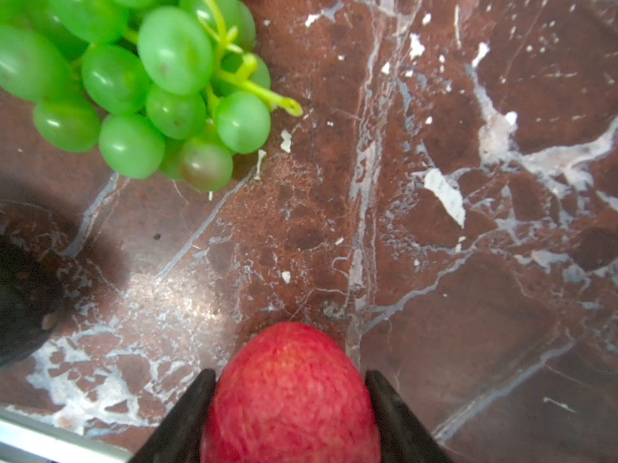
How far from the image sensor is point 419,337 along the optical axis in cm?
12.3

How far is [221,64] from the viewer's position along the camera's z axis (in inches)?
3.27

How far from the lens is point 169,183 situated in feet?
0.358

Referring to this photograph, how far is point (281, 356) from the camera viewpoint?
0.259 ft

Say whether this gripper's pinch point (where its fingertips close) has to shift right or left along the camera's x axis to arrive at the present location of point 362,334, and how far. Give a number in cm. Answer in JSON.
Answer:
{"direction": "right", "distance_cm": 3.3}

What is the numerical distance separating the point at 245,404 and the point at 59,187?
4.56 inches

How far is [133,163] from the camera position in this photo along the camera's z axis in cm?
7.9

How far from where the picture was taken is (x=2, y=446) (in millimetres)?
105

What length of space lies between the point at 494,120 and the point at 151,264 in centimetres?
16.2

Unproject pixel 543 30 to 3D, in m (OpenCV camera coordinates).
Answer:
(0.100, -0.081, 0.123)

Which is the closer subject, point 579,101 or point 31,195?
point 31,195

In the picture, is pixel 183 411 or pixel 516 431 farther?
pixel 516 431

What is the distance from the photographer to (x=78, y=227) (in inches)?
4.17

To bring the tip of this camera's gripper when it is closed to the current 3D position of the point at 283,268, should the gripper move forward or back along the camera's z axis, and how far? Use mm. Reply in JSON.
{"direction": "forward", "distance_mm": 22}

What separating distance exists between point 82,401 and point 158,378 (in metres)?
0.036

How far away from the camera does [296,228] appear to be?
115 millimetres

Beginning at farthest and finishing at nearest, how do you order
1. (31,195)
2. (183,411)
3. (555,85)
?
(555,85), (31,195), (183,411)

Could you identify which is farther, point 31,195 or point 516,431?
point 516,431

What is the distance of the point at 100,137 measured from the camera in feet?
0.253

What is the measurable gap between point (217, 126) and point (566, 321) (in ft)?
0.554

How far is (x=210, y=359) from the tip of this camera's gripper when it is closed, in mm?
41

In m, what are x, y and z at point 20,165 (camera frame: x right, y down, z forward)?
(-0.126, -0.027, 0.103)

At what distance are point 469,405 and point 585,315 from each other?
0.213ft

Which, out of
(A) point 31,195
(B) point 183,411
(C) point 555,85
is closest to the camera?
(B) point 183,411

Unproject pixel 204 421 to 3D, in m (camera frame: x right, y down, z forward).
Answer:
(-0.032, 0.055, 0.077)

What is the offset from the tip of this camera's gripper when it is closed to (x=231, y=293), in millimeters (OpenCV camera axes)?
(-25, -25, 20)

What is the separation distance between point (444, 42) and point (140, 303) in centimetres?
17.0
